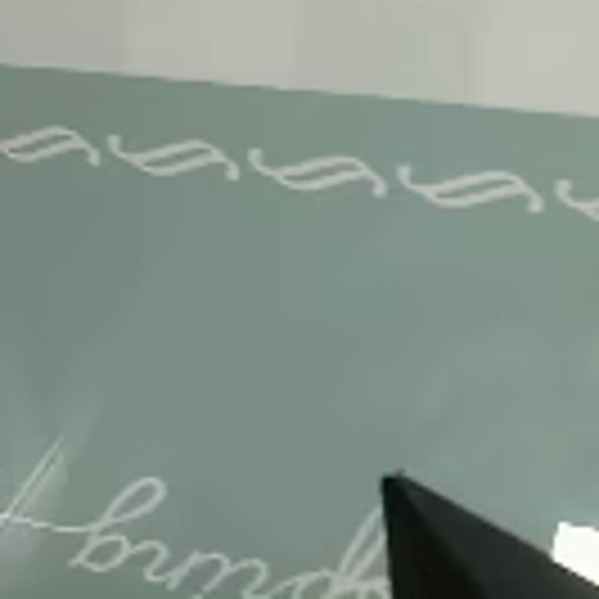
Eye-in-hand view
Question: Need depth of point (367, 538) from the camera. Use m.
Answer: 0.306 m

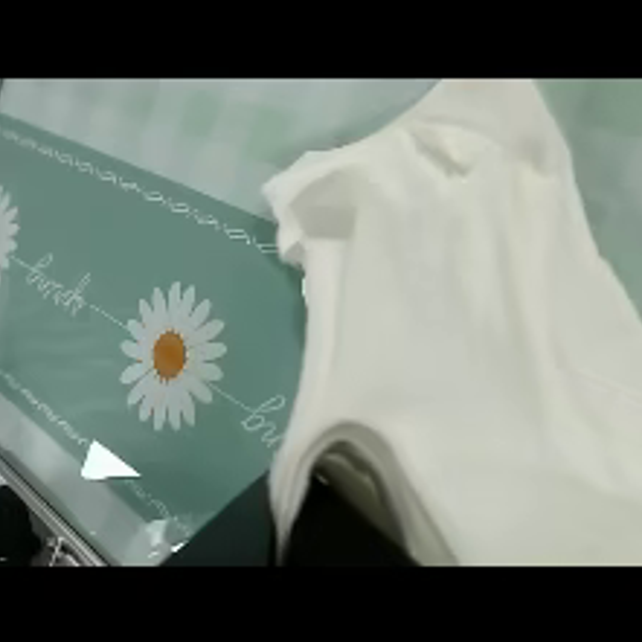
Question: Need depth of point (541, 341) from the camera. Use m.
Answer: 0.381 m

